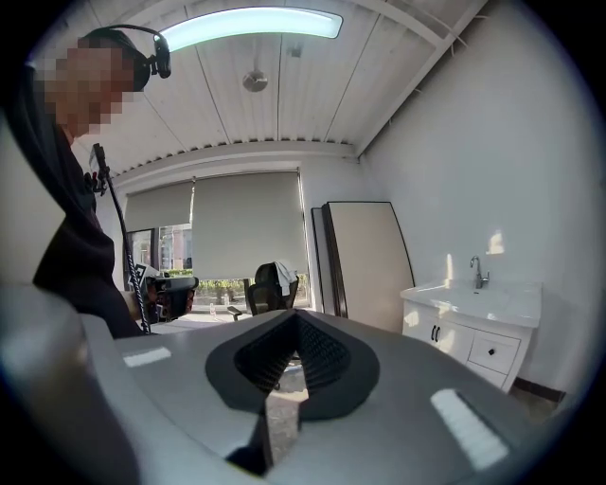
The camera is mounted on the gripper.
> The surface at [386, 219] — depth, in meters? No need to be exact.
1.6
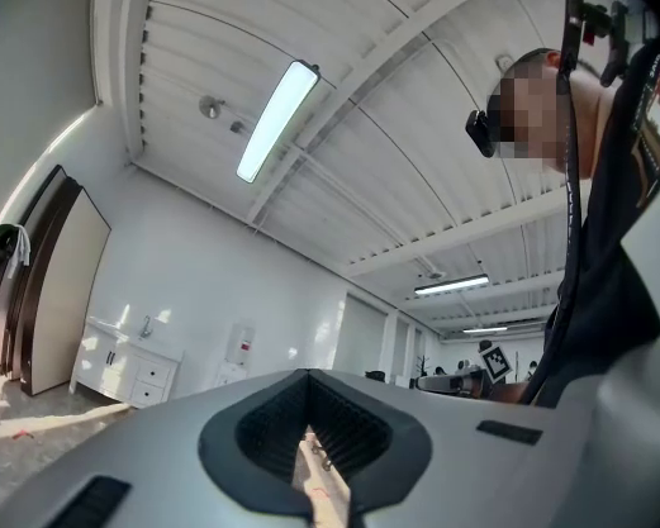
> The surface at [465, 224] — depth, in meters? No need to be exact.
2.1
